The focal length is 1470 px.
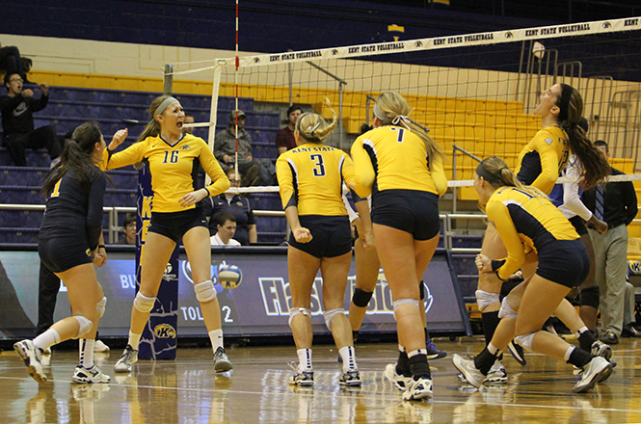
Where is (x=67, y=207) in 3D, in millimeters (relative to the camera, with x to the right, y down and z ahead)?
(-1613, -28, 9422)

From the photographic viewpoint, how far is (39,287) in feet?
46.9

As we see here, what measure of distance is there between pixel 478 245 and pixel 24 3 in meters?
10.9

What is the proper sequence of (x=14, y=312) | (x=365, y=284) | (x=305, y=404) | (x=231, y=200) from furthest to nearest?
1. (x=231, y=200)
2. (x=14, y=312)
3. (x=365, y=284)
4. (x=305, y=404)

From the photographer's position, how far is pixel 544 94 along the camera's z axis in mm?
10516

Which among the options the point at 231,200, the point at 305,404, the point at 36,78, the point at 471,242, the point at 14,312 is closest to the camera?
the point at 305,404

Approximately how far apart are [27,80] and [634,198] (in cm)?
1204

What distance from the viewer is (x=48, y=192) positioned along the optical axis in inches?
382

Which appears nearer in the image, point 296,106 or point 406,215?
point 406,215

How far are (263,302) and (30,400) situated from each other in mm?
7744

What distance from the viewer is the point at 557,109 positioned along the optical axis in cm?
1037

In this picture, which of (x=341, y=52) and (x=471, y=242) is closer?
(x=341, y=52)

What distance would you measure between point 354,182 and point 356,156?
187mm

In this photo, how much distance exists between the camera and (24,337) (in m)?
14.4

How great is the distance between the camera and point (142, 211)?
12.6m

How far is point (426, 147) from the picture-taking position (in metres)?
8.68

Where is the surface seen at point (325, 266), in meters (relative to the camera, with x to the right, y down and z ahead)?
(0.03, 0.34, 9.26)

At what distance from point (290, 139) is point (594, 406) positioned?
1527cm

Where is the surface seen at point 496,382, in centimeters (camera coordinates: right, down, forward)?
(112, 108, 934)

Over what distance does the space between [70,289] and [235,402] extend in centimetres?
196

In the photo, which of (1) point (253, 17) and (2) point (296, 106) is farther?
(1) point (253, 17)

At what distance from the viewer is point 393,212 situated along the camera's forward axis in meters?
8.18

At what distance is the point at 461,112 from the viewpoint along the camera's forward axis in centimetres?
2544
